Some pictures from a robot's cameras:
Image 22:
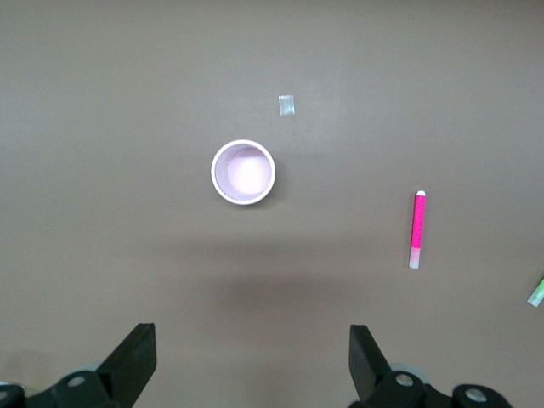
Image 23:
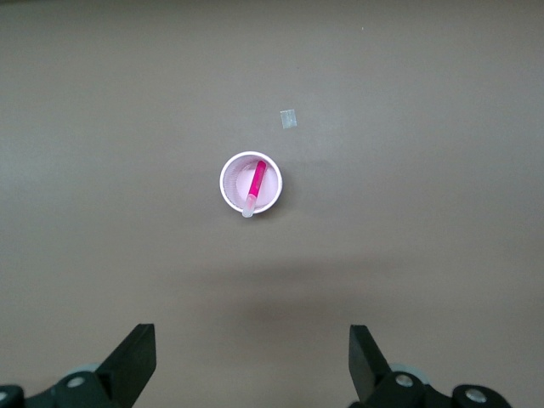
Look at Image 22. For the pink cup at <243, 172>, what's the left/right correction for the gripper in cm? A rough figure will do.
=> left: 4
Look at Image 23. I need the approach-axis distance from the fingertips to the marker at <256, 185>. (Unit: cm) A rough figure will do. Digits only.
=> 36
